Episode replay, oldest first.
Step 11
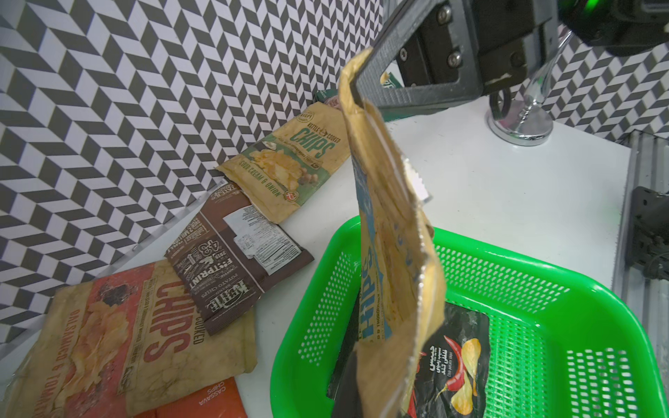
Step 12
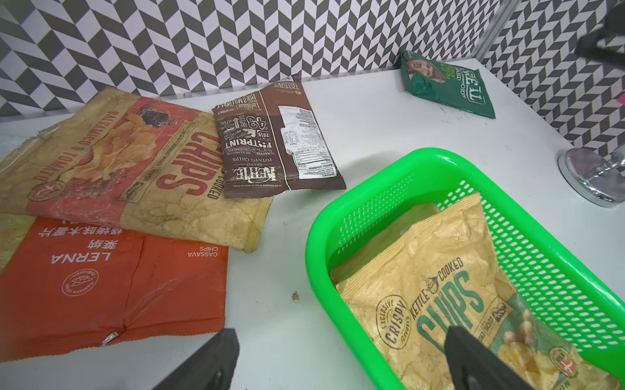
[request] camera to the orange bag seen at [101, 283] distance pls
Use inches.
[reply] 8.4 inches
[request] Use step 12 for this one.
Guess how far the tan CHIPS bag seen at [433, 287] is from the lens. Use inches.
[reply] 10.0 inches
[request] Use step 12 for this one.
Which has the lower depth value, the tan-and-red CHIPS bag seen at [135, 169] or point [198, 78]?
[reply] the tan-and-red CHIPS bag seen at [135, 169]
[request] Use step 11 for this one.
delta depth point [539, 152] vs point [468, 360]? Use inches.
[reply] 8.6 inches
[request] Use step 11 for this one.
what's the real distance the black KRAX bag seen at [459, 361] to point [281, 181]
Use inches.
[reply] 15.4 inches
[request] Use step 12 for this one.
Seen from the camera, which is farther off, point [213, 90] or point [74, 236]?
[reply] point [213, 90]
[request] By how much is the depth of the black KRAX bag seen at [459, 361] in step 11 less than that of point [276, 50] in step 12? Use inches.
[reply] 4.1 inches
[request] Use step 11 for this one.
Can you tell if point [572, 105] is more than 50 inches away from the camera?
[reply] nope
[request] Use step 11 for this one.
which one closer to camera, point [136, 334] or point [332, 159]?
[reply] point [136, 334]
